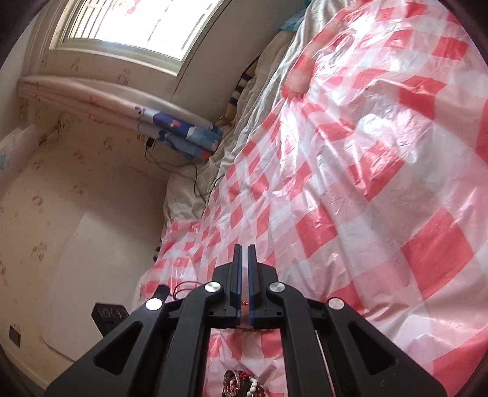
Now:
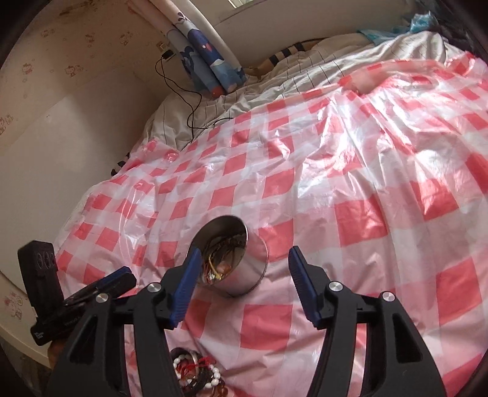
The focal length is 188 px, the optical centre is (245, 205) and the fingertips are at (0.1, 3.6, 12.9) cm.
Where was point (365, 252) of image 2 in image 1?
[324, 256]
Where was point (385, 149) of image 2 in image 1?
[320, 148]
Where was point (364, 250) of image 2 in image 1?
[322, 255]
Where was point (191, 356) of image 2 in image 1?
[234, 374]
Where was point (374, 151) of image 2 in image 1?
[315, 156]
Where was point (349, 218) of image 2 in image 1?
[307, 231]
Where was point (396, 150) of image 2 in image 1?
[330, 143]
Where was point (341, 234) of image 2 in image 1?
[305, 248]
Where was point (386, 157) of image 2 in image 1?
[323, 156]
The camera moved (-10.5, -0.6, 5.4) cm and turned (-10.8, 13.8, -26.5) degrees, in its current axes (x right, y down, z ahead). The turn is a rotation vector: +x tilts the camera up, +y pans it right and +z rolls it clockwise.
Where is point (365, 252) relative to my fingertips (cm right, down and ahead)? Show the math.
Match in image 1: (324, 256)
Lens distortion: too large to triangulate
Depth ≈ 15.5 cm
Right of the camera ≈ 12.0 cm
Down from the camera ≈ 4.7 cm
From the fingertips = (right, down, depth) − fingertips = (12.0, 4.7, 15.5) − (0.1, 3.6, 12.9) = (11.9, 1.1, 2.6) cm
Between the fingers? no
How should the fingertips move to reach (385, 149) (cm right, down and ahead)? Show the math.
Match in image 1: (320, 148)
Lens distortion: too large to triangulate
Depth ≈ 19.4 cm
Right of the camera ≈ 19.0 cm
Down from the camera ≈ -7.6 cm
From the fingertips = (right, down, depth) − fingertips = (19.0, -7.6, 19.4) − (0.1, 3.6, 12.9) = (18.9, -11.2, 6.5) cm
Between the fingers? no
